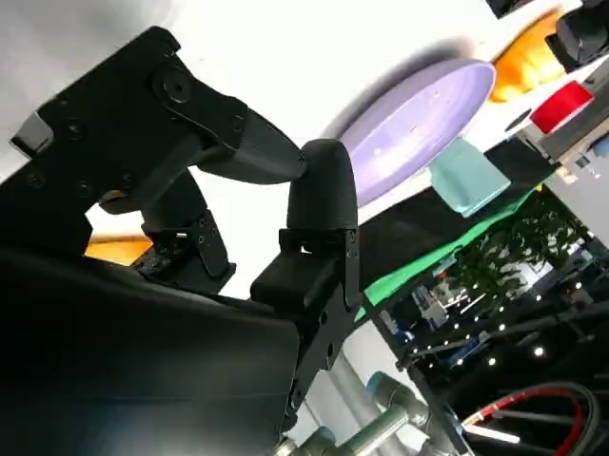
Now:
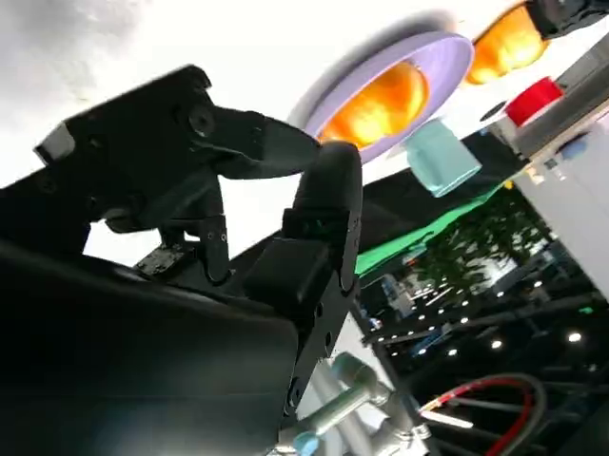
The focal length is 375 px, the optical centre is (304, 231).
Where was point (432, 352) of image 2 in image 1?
[470, 363]
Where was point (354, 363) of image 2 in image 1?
[389, 383]
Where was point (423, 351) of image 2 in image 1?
[460, 361]
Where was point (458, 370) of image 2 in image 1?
[499, 380]
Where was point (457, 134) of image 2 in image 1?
[481, 149]
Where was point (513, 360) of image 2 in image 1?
[558, 368]
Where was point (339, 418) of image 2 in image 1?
[379, 442]
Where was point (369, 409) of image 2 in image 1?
[409, 431]
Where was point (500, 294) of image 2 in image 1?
[538, 298]
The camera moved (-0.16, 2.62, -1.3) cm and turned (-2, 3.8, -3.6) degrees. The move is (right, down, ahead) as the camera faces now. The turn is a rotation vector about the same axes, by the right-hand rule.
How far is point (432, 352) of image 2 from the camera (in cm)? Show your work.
Match in image 1: (470, 363)
Lens distortion: small
Corrected for the turn = (470, 363) rotated by (2, -3.8, 3.6) degrees = (432, 354)
Disparity in y = 354 - 352 = 2 px, too small to triangulate
Estimated depth ≈ 507.5 cm
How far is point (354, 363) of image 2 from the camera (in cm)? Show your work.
Match in image 1: (389, 383)
Lens distortion: small
Corrected for the turn = (389, 383) rotated by (2, -3.8, 3.6) degrees = (353, 370)
Disparity in y = 370 - 363 = 7 px, too small to triangulate
Estimated depth ≈ 151.2 cm
